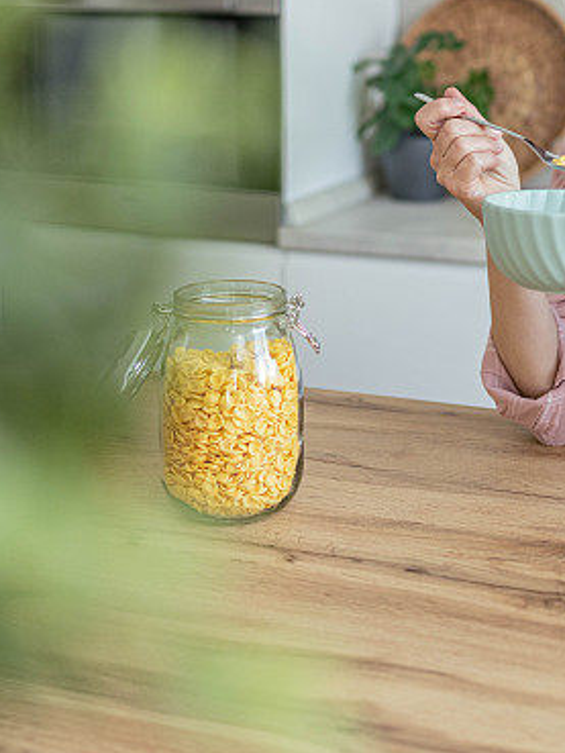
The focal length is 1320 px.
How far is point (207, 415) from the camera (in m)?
1.02
